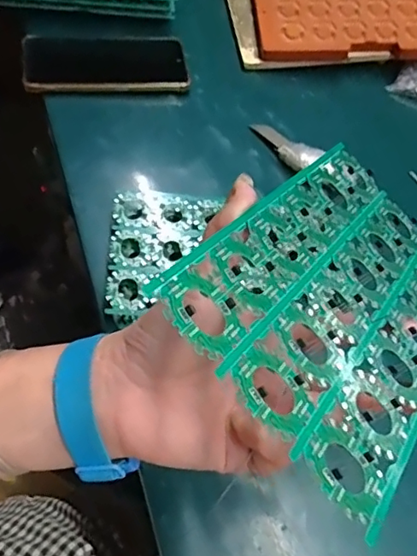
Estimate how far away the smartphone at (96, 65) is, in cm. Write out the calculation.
Opposite edges: (22, 63), (186, 65)
Actual size parallel to the image plane ≈ 17.1 cm
Apparent size = √((186 - 22)² + (65 - 63)²) = 164 px
Focal length ≈ 540 px
Distance from the camera = focal length · actual size / apparent size = 540 · 17.1 / 164 = 56.3 cm
